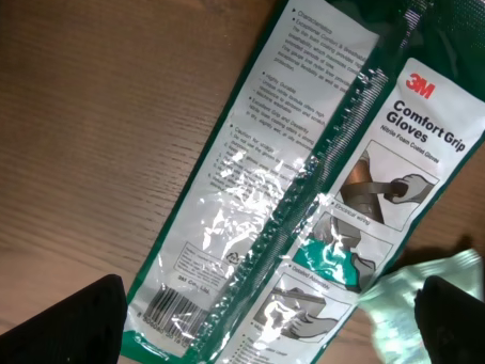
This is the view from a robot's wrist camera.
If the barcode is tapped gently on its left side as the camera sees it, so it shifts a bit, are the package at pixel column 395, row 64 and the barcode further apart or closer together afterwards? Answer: Closer together
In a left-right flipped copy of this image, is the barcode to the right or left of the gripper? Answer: Right
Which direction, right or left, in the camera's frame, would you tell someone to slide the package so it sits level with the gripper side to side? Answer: Left
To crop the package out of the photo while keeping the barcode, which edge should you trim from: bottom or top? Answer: Top
